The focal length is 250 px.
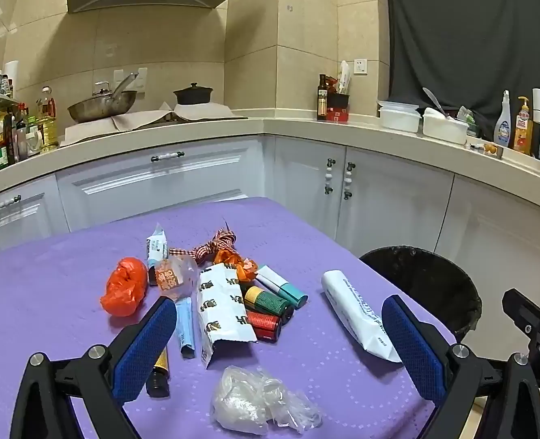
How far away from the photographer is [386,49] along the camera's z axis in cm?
101.8

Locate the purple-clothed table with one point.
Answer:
(319, 231)

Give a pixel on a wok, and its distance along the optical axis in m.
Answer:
(103, 104), 0.715 m

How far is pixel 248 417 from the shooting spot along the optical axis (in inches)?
4.99

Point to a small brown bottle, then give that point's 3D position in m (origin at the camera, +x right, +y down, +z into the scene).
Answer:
(159, 372), at (-0.096, 0.128, 0.168)

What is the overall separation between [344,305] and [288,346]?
68 millimetres

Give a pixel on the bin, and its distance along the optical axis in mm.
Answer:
(429, 283), 489 mm

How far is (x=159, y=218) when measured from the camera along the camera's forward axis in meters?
0.490

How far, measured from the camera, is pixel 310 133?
0.798 meters

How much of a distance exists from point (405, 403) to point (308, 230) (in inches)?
13.01

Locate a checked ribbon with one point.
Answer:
[214, 245]

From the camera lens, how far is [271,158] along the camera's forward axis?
1.018 meters

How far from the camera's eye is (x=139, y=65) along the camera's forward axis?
3.331ft

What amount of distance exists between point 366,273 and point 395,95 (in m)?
1.175

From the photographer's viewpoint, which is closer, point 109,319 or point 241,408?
point 241,408

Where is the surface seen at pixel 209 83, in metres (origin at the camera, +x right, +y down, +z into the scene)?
(-0.369, -0.813, 1.315)

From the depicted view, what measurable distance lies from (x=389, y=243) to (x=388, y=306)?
666 mm

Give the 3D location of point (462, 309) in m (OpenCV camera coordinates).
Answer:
(0.381, 0.176, 0.364)

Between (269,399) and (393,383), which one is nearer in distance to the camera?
(269,399)

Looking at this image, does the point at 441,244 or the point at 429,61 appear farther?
the point at 429,61

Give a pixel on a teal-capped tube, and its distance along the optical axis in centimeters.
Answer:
[283, 285], 28.2 centimeters

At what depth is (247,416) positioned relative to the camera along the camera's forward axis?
127mm

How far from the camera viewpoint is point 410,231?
62.4 centimetres
